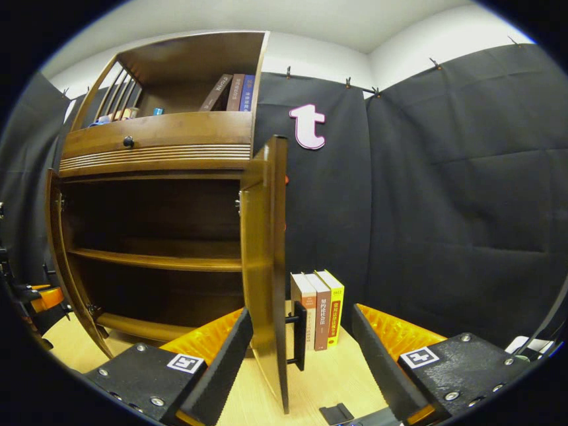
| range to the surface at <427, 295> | 71.5cm. |
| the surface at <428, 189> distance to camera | 77.5cm. |
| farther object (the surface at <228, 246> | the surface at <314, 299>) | The surface at <228, 246>. |
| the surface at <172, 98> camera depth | 72.6cm. |
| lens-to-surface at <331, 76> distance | 111.0cm. |
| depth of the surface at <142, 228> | 72.0cm. |
